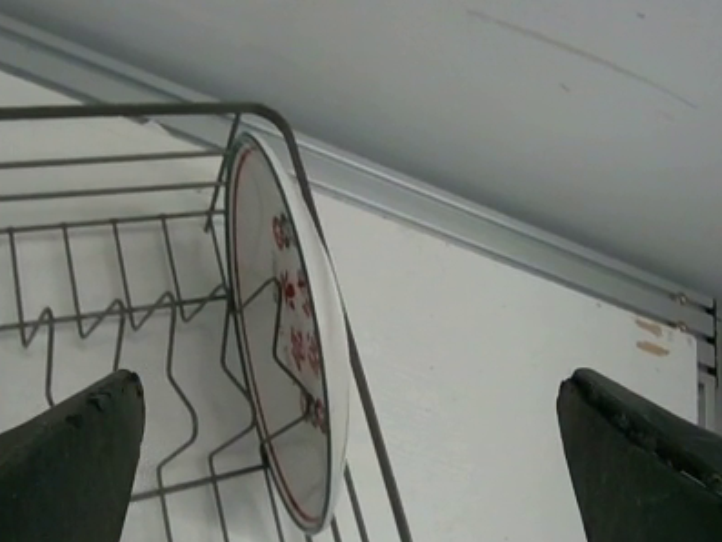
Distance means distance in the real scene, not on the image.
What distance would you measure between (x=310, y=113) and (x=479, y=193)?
0.518ft

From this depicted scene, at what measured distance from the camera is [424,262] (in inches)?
21.40

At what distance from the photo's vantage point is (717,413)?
0.60 meters

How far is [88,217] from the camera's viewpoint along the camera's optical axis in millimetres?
468

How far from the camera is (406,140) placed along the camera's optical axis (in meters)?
0.58

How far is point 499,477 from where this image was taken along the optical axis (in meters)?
0.49

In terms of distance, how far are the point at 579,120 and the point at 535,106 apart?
3.4cm

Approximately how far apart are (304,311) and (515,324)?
0.942ft

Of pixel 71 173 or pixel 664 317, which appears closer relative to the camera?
pixel 71 173

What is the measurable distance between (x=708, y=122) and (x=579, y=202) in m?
0.12

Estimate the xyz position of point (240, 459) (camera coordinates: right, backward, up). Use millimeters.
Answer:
(-72, -429, -113)

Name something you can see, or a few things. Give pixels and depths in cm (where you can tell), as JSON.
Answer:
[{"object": "dish rack", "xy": [44, 310], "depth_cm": 42.8}, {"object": "red-dot plate", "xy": [291, 333]}]

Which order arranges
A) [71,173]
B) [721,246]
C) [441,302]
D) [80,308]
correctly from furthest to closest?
[721,246] > [441,302] > [71,173] > [80,308]

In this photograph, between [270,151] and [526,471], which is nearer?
[270,151]

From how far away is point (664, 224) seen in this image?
0.60 metres

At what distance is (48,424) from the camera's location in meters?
0.11

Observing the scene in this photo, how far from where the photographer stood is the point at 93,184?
1.574 feet

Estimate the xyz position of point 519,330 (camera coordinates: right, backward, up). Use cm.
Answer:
(12.1, -54.7, -4.5)
